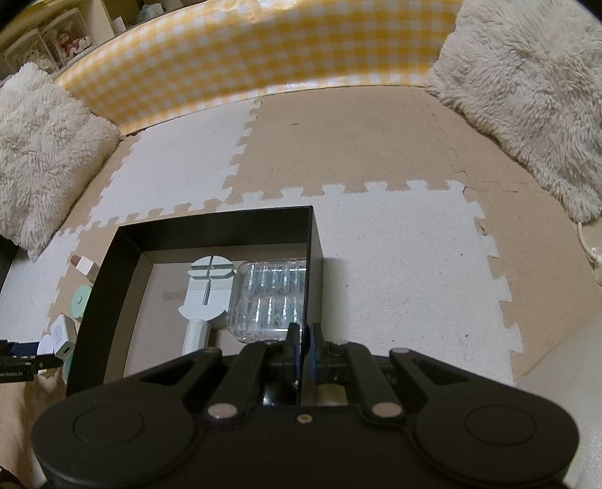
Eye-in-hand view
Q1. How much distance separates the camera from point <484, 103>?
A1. 28.3cm.

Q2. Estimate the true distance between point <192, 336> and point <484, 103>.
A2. 44.2cm.

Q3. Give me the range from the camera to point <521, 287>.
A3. 20.6cm.

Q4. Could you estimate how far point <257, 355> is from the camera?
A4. 8.4cm.

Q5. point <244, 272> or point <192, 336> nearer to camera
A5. Point <192, 336>.

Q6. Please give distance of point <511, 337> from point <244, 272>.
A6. 24.2cm.

